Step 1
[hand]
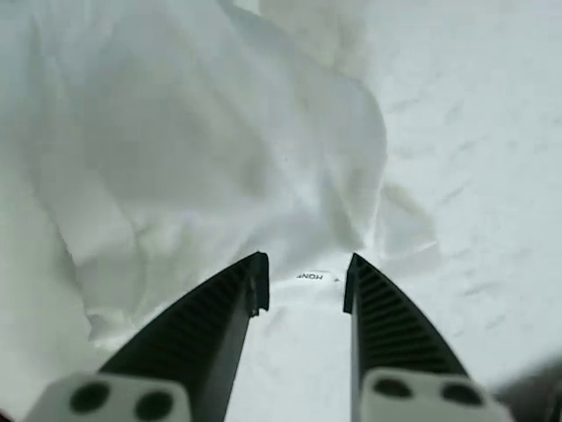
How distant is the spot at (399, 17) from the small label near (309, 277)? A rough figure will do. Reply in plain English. The distance from the small label near (309, 277) to the spot at (399, 17) is 5 inches.
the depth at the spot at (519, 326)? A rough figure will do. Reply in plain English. Measured from the camera, the spot at (519, 326) is 9 inches away.
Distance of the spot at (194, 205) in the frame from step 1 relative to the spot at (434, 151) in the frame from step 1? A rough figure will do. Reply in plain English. Measured in 3D, the distance from the spot at (434, 151) in the frame from step 1 to the spot at (194, 205) in the frame from step 1 is 5 inches.
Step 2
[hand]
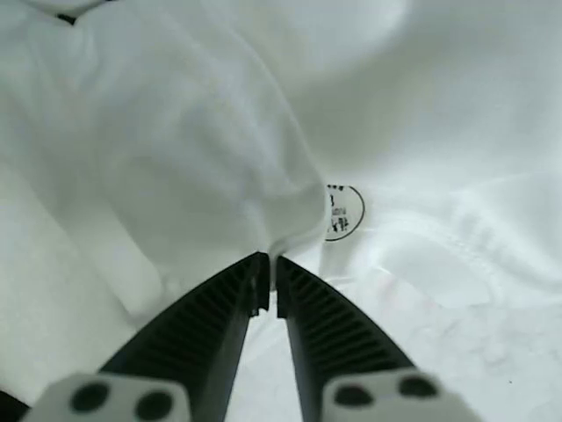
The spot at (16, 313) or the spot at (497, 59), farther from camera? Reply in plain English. As for the spot at (16, 313) and the spot at (497, 59), the farther away is the spot at (16, 313).
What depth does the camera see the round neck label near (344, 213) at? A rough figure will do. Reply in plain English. As far as I can tell, the round neck label near (344, 213) is 6 inches from the camera.
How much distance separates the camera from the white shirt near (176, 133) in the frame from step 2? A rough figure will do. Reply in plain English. Measured from the camera, the white shirt near (176, 133) in the frame from step 2 is 5 inches away.
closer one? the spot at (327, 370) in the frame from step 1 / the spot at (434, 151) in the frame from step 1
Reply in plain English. Of the spot at (327, 370) in the frame from step 1 and the spot at (434, 151) in the frame from step 1, the shallower in depth is the spot at (434, 151) in the frame from step 1.
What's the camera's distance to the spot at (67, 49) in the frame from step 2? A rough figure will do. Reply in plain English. The picture puts the spot at (67, 49) in the frame from step 2 at a depth of 5 inches.
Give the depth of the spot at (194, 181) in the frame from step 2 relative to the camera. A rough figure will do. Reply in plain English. The z-distance from the camera to the spot at (194, 181) in the frame from step 2 is 6 inches.
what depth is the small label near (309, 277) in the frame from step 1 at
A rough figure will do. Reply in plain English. The camera depth at the small label near (309, 277) in the frame from step 1 is 8 inches.
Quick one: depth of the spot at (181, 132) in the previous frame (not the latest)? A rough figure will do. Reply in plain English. The distance between the camera and the spot at (181, 132) in the previous frame (not the latest) comes out to 7 inches.
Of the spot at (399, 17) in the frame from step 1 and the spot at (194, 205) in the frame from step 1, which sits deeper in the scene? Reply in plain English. As for the spot at (399, 17) in the frame from step 1 and the spot at (194, 205) in the frame from step 1, the farther away is the spot at (194, 205) in the frame from step 1.
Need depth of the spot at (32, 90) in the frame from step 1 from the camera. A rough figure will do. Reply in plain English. The depth of the spot at (32, 90) in the frame from step 1 is 7 inches.
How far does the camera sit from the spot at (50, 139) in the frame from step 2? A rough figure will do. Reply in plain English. The range from the camera to the spot at (50, 139) in the frame from step 2 is 6 inches.
